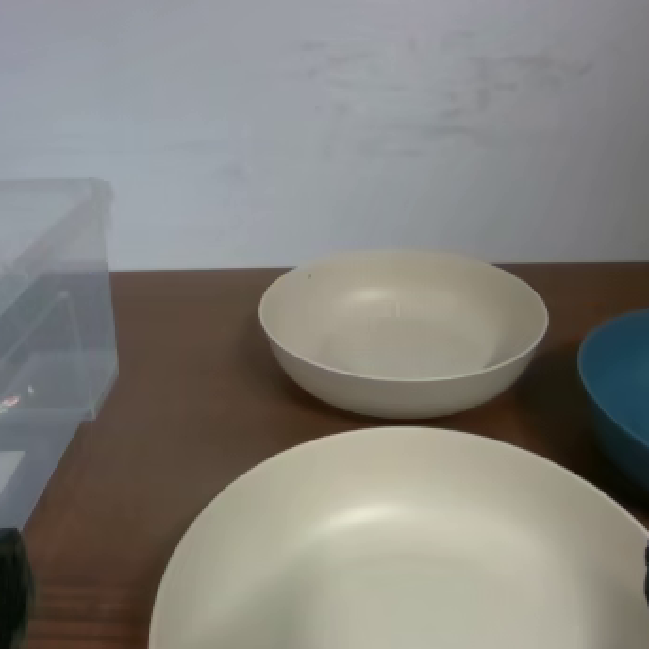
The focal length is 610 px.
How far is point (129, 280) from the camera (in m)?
0.608
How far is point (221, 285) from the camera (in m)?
0.589
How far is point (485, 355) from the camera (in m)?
0.454
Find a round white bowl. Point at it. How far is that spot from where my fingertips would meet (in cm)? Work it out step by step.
Where the fingertips would meet: at (323, 562), depth ≈ 9.5 cm
Round white bowl: at (402, 331), depth ≈ 49.6 cm
Ahead = object depth - fingertip depth = 49.6 - 9.5 = 40.1 cm
Right of the fingertips ≈ 6.3 cm
Down from the fingertips ≈ -4.0 cm
Straight-line distance = √(ahead² + right² + down²) = √(40.1² + 6.3² + (-4.0)²) = 40.8 cm
